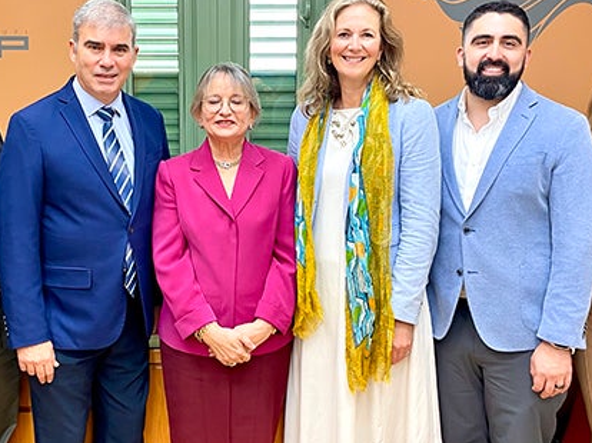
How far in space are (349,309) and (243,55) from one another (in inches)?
78.6

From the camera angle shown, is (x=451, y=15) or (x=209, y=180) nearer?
(x=209, y=180)

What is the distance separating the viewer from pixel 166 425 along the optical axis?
2.25 metres

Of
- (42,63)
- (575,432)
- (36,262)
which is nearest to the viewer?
(36,262)

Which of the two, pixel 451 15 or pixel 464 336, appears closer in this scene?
pixel 464 336

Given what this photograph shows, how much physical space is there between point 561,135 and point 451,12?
5.32 ft

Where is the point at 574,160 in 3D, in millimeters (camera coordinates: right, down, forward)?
(772, -173, 1946)

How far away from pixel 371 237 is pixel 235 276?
0.40 m

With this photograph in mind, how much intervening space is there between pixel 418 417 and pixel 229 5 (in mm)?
2342

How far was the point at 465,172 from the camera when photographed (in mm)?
2048

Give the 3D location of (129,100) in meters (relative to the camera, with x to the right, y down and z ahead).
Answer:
(-0.53, -0.38, 2.06)

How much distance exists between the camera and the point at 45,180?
6.11 ft

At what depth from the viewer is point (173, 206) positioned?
1.93 metres

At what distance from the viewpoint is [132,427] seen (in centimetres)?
211

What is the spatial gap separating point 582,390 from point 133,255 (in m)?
1.52

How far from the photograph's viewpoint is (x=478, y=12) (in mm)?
2010

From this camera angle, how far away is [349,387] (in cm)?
200

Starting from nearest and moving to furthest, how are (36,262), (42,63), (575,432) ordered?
(36,262)
(575,432)
(42,63)

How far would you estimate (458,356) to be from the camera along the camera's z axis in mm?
2105

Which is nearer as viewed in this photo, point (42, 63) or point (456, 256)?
point (456, 256)

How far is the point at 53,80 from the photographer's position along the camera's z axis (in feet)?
10.9

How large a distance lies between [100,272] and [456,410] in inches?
45.8

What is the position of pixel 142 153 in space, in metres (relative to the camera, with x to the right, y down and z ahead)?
(-0.47, -0.21, 1.99)
